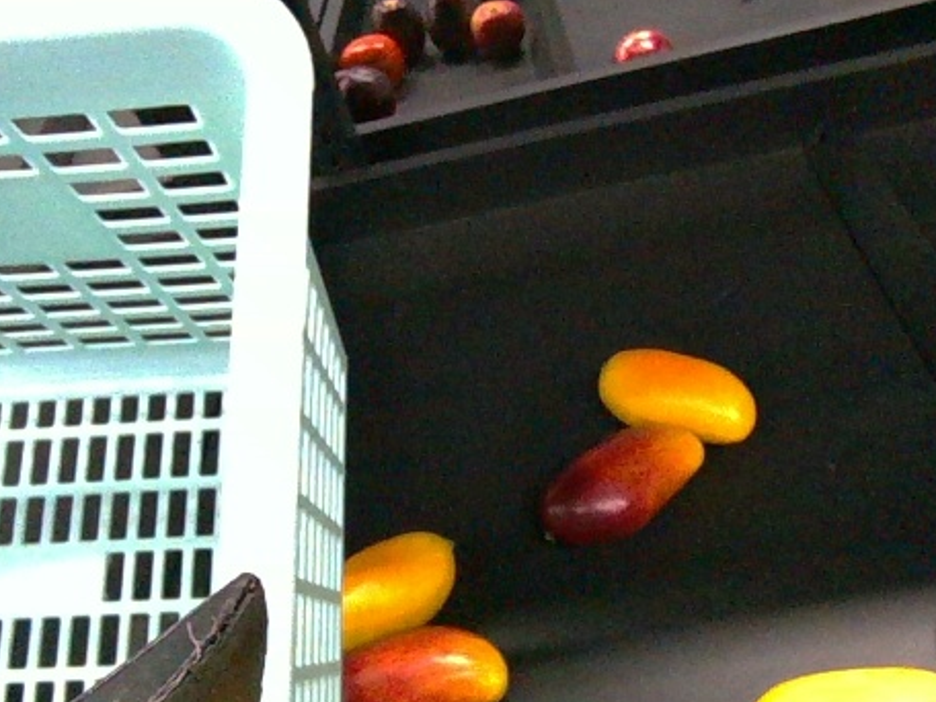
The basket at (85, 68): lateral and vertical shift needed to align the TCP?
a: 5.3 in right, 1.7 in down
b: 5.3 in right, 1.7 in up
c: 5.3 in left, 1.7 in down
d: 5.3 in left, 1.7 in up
d: 5.3 in left, 1.7 in up
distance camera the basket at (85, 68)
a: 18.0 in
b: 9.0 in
b: 9.0 in
